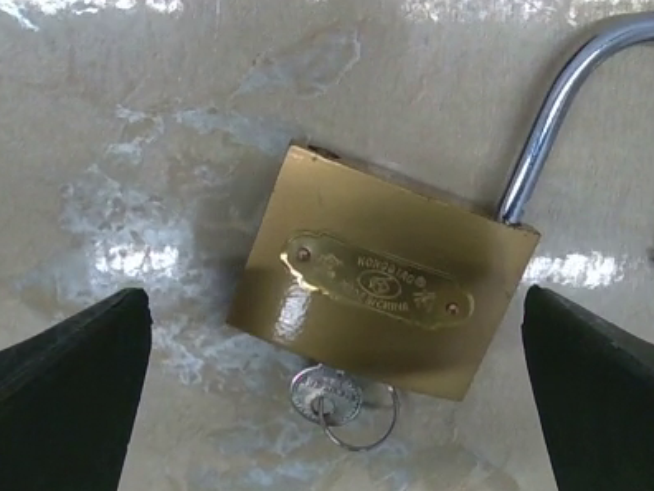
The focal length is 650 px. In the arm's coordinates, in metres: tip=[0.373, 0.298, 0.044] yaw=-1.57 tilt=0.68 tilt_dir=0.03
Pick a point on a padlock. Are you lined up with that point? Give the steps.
Padlock: pixel (379, 278)
Spot straight below the gripper: (337, 290)
Error right in the picture ≈ 0.010 m
Error up in the picture ≈ 0.003 m
Picture right, in the arm's axes = (cos(yaw), sin(yaw)) = (cos(-1.57), sin(-1.57)) = (0.001, -1.000)
Picture up, in the arm's axes = (-sin(yaw), cos(yaw)) = (1.000, 0.001)
Move = error right × picture right + error up × picture up = 0.010 × (0.001, -1.000) + 0.003 × (1.000, 0.001) = (0.003, -0.010) m
Goal = tip + move = (0.373, 0.298) + (0.003, -0.010) = (0.376, 0.288) m
Length of the move = √(0.003² + (-0.010)²) = 0.010 m
Lined up (within 0.02 m)? 0.010 < 0.02, so yes
